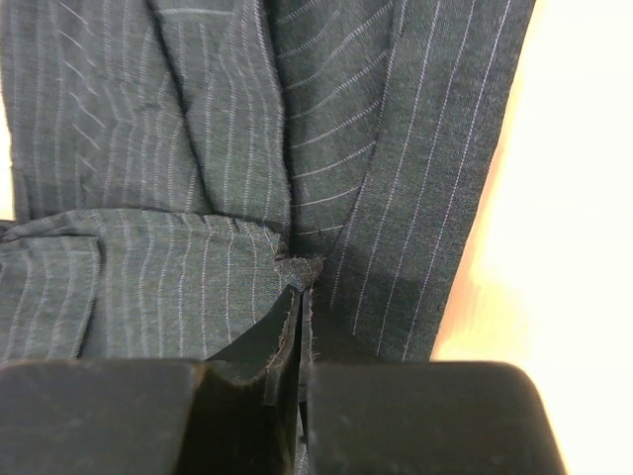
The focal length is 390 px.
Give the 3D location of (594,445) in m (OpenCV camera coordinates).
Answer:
(0.100, 0.074, 0.140)

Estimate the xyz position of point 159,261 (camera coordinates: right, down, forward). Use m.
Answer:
(-0.080, 0.011, 0.198)

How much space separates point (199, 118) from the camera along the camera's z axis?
181 millimetres

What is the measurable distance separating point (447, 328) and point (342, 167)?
7.6 cm

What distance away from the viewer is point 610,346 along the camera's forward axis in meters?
0.13

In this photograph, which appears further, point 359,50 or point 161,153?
point 161,153

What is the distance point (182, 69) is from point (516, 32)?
14.0 cm

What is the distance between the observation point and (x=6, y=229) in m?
0.23

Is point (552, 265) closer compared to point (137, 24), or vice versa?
point (552, 265)

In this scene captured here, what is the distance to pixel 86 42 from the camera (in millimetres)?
198

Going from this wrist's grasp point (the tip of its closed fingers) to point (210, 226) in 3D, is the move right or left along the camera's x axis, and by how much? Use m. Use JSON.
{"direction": "left", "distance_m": 0.045}

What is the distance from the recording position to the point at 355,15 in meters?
0.14

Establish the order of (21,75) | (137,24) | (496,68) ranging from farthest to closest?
(21,75)
(137,24)
(496,68)

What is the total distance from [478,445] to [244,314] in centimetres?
15.5

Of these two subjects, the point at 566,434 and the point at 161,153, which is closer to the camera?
the point at 566,434

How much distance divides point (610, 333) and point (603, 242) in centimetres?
3.2

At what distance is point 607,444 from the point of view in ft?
0.45

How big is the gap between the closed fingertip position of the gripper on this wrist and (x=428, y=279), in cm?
4.7

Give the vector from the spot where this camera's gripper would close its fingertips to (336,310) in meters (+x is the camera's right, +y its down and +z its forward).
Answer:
(0.013, 0.010, 0.012)

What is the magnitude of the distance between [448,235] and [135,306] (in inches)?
6.55

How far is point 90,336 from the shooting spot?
0.757 feet

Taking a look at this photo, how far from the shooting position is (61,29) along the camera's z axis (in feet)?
0.67

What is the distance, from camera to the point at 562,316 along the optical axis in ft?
0.44

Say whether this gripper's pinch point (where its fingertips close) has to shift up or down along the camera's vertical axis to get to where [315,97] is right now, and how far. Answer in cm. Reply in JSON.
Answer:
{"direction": "up", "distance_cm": 7.5}

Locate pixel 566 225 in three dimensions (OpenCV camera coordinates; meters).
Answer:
(0.082, -0.005, 0.128)

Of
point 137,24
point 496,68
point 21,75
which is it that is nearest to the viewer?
point 496,68

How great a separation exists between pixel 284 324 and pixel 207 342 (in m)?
0.10
